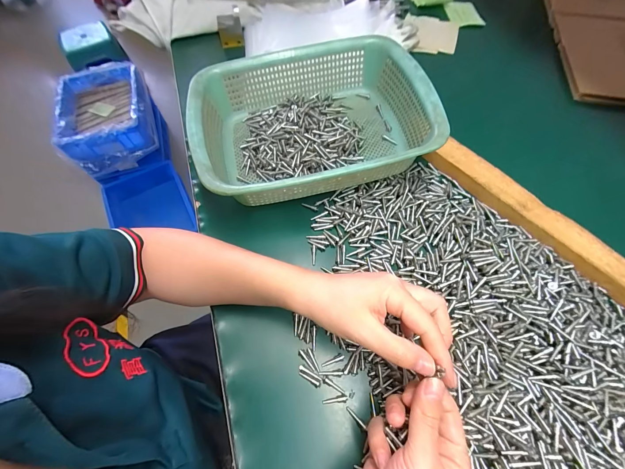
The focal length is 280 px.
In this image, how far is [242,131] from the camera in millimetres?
419

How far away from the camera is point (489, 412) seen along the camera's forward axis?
0.848 ft

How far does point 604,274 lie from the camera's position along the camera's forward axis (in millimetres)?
308

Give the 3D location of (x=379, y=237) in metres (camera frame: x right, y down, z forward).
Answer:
(0.084, 0.004, 0.351)

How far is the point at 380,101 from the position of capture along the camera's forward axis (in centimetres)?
42.3

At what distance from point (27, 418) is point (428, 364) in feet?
0.767

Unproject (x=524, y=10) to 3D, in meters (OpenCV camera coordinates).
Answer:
(0.576, -0.607, 0.758)

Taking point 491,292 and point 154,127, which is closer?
point 491,292

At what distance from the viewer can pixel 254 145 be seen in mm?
401

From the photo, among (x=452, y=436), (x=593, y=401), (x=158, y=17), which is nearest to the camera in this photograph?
(x=452, y=436)

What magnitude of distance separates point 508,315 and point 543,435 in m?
0.104

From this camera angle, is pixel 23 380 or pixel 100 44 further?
pixel 100 44

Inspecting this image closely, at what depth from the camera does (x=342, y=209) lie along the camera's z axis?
36.3 centimetres

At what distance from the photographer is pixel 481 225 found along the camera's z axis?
340 millimetres

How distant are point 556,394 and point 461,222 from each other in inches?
7.56

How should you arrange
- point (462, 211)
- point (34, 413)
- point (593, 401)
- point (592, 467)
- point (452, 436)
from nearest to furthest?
1. point (34, 413)
2. point (452, 436)
3. point (592, 467)
4. point (593, 401)
5. point (462, 211)

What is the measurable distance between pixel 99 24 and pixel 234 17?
1098 mm

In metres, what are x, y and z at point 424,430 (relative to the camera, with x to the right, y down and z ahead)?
(0.076, 0.133, 0.190)

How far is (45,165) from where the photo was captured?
1.479 meters

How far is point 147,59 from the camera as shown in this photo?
50.63 inches

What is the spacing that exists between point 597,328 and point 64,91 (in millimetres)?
1553

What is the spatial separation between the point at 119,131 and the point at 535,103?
115.8 cm

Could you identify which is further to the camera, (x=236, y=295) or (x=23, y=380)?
(x=236, y=295)
